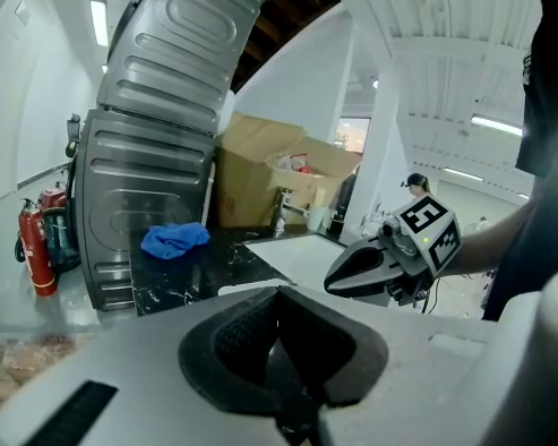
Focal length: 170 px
- Pixel (214, 87) to pixel (327, 71), how far, in cm? Round it. Number only.
= 110
- Pixel (357, 294) from pixel (328, 214), distance, in cm? Round it. Number only.
= 70
- Distance of pixel (357, 294) from the lens, in cm? Round it. Number only.
= 22
